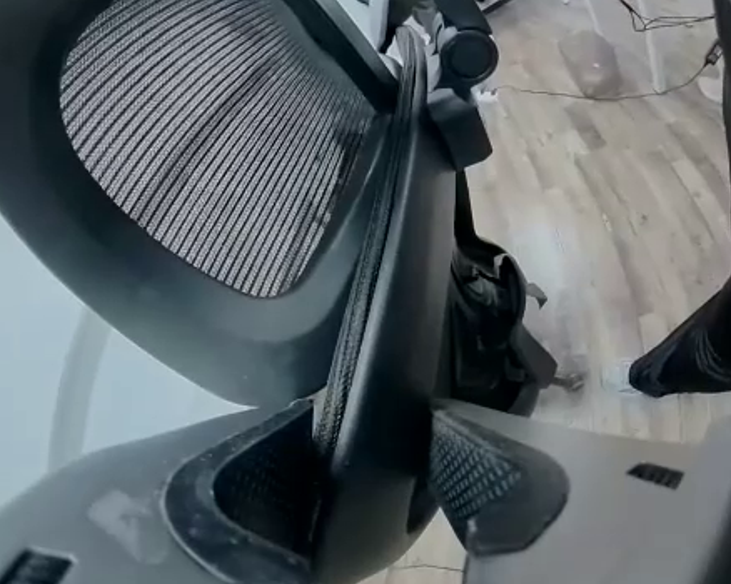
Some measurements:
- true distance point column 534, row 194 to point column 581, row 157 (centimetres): 29
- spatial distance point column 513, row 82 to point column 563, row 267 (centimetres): 143
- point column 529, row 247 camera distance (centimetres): 95
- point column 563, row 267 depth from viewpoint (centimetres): 83
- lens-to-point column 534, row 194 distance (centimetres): 99
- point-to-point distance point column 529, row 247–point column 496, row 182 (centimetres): 45
